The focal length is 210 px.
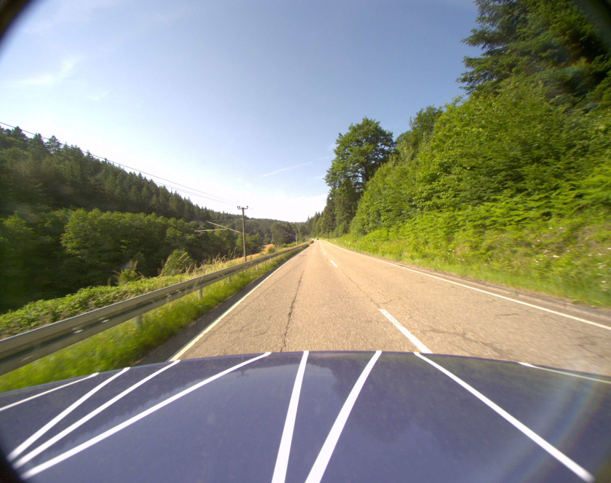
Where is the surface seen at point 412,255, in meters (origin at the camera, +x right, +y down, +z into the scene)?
(6.62, 0.70, 13.41)

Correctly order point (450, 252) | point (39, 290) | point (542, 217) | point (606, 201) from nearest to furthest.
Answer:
point (606, 201), point (542, 217), point (450, 252), point (39, 290)

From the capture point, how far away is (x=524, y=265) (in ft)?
21.7

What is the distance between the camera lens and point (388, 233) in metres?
21.9

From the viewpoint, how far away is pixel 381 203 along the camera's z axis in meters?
24.6

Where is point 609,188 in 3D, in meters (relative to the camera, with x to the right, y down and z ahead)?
(9.37, -1.70, 6.64)

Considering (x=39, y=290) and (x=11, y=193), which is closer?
(x=39, y=290)

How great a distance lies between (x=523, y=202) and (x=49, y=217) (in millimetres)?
103346

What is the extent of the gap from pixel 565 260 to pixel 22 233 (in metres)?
96.2

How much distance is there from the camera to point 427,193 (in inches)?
502

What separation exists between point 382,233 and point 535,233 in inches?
561

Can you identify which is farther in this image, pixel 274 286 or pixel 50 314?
pixel 50 314

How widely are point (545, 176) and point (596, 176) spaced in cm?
204

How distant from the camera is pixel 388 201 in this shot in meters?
21.6

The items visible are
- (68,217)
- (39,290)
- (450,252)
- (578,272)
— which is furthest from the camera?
(68,217)

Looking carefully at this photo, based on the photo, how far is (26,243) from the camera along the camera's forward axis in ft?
178

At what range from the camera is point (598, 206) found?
20.0 ft

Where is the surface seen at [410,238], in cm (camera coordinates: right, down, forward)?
(704, -38, 1451)

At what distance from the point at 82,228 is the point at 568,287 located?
9398 centimetres

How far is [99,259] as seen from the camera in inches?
2537

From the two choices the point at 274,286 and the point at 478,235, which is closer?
the point at 274,286

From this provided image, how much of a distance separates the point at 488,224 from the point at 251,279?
1110 centimetres

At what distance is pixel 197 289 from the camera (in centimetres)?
542
